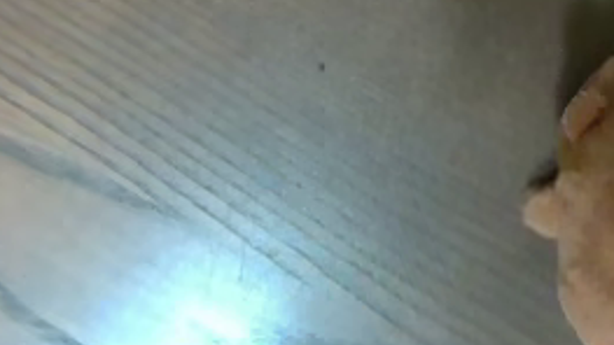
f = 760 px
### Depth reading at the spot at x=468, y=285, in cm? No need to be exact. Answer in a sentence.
The spot at x=468, y=285 has a depth from the camera of 30 centimeters.

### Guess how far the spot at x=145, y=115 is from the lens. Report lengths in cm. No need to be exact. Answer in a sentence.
The spot at x=145, y=115 lies at roughly 30 centimeters from the camera.

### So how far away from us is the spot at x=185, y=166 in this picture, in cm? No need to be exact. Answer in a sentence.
The spot at x=185, y=166 is at a depth of 30 centimeters.

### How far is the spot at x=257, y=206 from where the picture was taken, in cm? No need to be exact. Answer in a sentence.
The estimated depth of the spot at x=257, y=206 from the camera is 30 centimeters.

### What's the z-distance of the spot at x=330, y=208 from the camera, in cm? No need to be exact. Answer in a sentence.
The photo places the spot at x=330, y=208 at a depth of 30 centimeters.

